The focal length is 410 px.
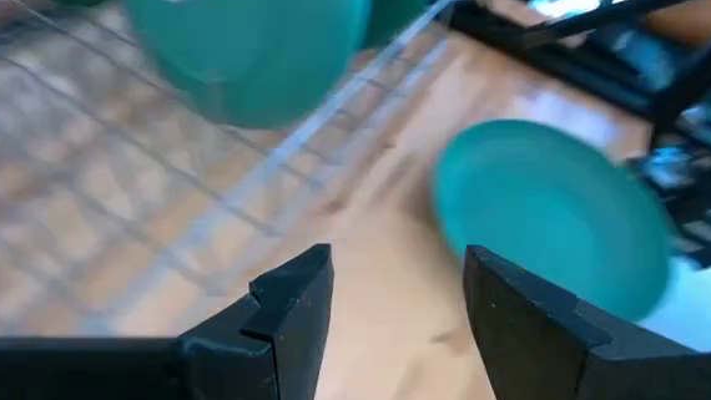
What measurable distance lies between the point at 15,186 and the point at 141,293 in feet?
0.553

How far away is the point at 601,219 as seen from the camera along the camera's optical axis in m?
0.451

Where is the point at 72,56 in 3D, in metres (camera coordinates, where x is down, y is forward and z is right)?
(-0.172, 0.472, -0.338)

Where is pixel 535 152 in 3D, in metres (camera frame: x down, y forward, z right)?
(-0.057, 0.481, 0.215)

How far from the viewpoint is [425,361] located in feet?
1.118

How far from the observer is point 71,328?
0.312 m

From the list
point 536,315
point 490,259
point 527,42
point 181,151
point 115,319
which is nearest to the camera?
point 536,315

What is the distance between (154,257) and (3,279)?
114 millimetres

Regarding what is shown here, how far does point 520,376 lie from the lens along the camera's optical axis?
74 mm

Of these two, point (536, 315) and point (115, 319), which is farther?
point (115, 319)

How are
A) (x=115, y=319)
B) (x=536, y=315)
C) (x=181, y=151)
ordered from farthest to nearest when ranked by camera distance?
1. (x=181, y=151)
2. (x=115, y=319)
3. (x=536, y=315)

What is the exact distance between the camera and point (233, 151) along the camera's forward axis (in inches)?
17.09

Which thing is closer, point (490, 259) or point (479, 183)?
point (490, 259)

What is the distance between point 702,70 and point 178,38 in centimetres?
61.5

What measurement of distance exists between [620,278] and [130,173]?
504 millimetres

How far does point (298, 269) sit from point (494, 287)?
41 millimetres

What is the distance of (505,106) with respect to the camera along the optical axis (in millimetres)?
548

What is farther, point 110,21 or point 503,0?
point 503,0

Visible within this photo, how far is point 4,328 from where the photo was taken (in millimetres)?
304

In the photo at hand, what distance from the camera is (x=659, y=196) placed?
0.501 m

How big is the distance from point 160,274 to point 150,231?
4.6 cm

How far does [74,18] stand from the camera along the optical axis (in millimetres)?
507

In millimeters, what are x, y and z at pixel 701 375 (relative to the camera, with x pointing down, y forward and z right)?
(17, 39, 34)
